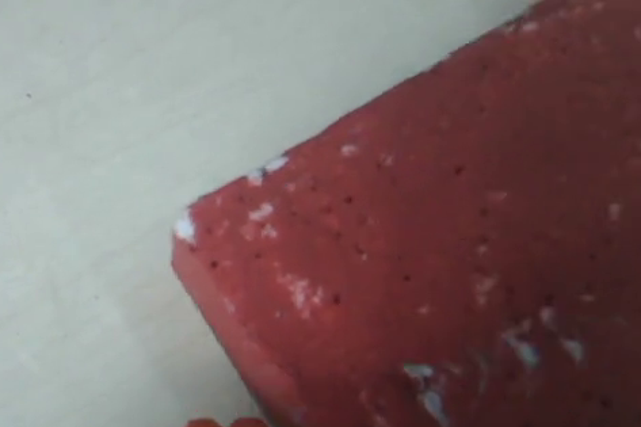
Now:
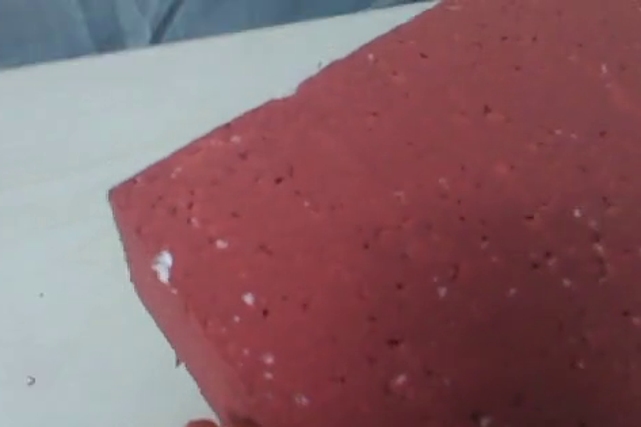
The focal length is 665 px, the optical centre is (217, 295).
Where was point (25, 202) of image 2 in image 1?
out of view
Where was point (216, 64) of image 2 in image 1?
out of view
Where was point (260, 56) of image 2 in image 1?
out of view
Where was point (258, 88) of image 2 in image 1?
out of view
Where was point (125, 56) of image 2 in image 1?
out of view
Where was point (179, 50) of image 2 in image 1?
out of view
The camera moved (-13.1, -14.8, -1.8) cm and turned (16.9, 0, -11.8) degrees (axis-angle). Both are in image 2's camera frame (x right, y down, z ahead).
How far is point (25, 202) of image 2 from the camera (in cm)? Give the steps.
Match in image 1: out of view, so can't triangulate
Estimated depth ≈ 23.6 cm
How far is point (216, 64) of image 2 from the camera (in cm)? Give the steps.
Match in image 1: out of view, so can't triangulate
Estimated depth ≈ 27.0 cm
